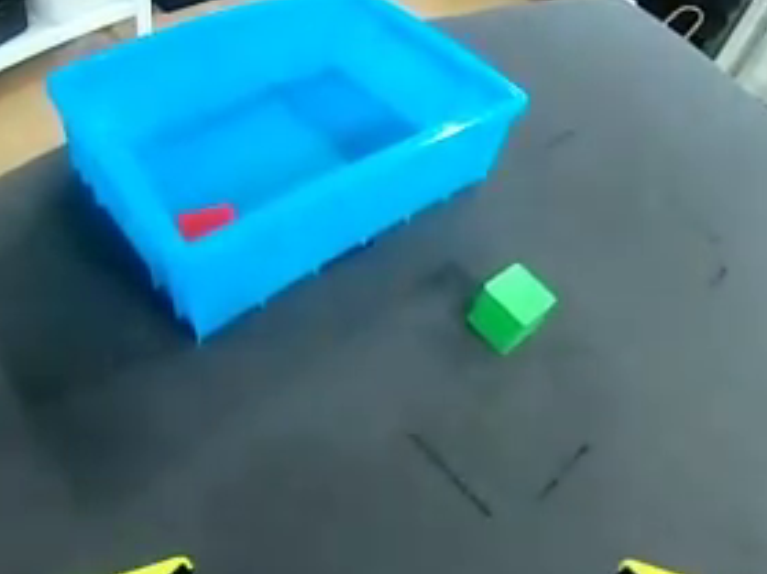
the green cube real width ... 4.0cm
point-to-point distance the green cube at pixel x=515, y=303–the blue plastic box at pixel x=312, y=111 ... 19.9cm
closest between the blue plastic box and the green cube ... The green cube
